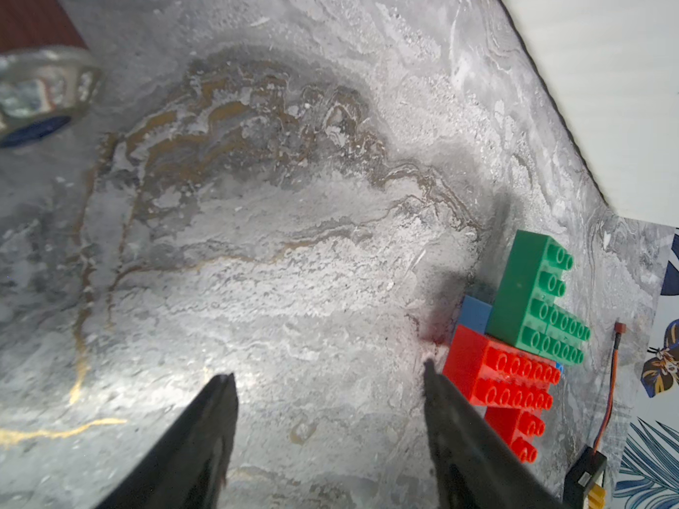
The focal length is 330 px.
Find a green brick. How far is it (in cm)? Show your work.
Location: (530, 323)
Edge pixels: (531, 352), (564, 249)
Size in the image = √((564 - 531)² + (352 - 249)²) = 108 px
Actual size ≈ 6.0 cm
Depth = focal length × actual size / size in the image = 330 × 6.0 / 108 = 18.3 cm
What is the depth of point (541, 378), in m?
0.21
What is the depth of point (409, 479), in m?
0.21
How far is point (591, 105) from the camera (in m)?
0.22
